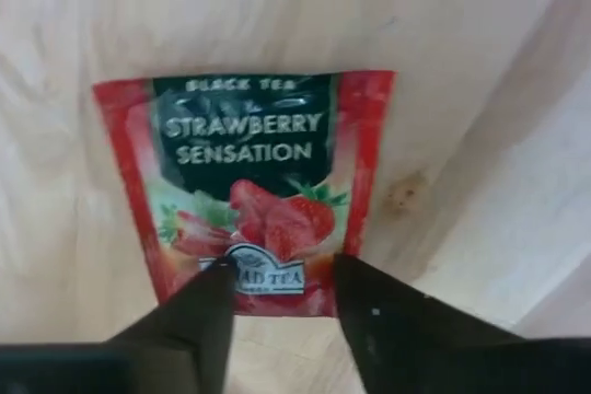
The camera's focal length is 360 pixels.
Based on this wrist cam shot, is the strawberry packet at 247,180 left of where the TCP is now?
Answer:
yes
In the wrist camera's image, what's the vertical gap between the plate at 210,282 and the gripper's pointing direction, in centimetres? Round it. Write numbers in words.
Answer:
plate not visible
